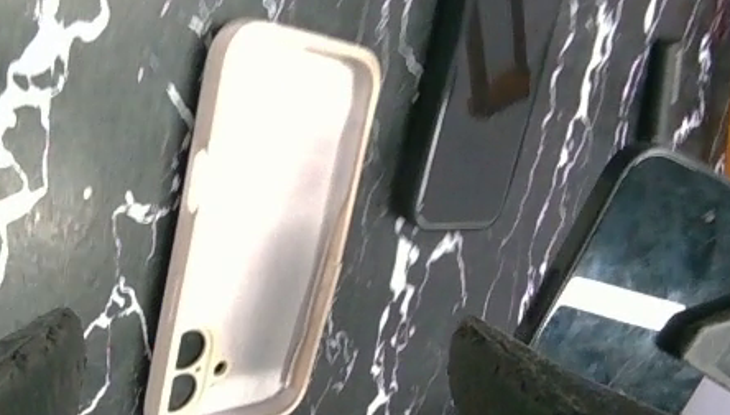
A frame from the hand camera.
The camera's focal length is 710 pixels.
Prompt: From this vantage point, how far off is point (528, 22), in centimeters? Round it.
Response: It's about 34 cm away.

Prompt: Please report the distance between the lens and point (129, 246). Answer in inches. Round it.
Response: That's 9 in.

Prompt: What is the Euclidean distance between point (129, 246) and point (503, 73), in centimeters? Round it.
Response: Best guess: 19 cm.

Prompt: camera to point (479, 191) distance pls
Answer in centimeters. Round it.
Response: 35 cm.

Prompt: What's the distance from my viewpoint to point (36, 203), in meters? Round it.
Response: The camera is 0.20 m from point (36, 203).

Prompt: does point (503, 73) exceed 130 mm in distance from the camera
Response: Yes.

